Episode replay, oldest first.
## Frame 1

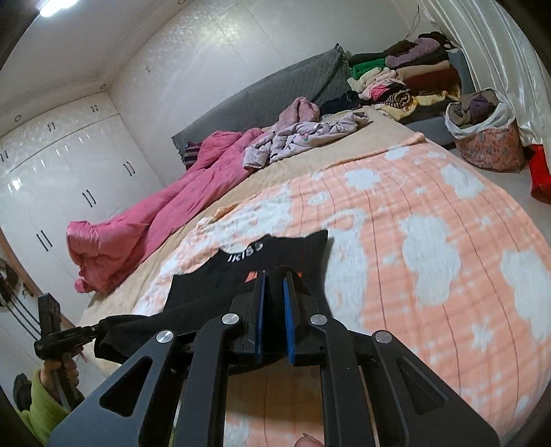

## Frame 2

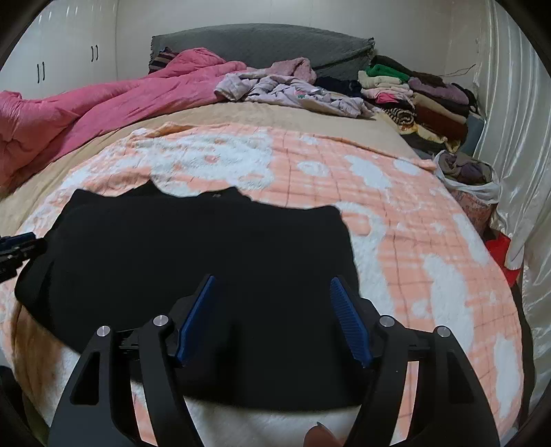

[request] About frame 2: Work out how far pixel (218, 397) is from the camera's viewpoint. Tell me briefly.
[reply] About 109 millimeters.
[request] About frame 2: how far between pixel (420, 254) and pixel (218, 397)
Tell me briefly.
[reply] Estimated: 291 millimeters.
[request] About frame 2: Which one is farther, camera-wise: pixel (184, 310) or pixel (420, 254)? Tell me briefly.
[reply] Pixel (420, 254) is more distant.
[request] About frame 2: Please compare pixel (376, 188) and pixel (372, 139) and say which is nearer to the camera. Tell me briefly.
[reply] Pixel (376, 188) sits closer.
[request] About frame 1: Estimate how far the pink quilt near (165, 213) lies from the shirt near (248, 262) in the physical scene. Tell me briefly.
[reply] The distance is about 855 millimeters.
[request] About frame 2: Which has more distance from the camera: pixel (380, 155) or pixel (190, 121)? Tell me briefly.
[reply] Pixel (190, 121), by depth.
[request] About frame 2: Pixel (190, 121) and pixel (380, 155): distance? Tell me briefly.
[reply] Roughly 584 millimeters.
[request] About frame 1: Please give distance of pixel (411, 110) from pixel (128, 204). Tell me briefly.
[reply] Estimated: 3146 millimeters.
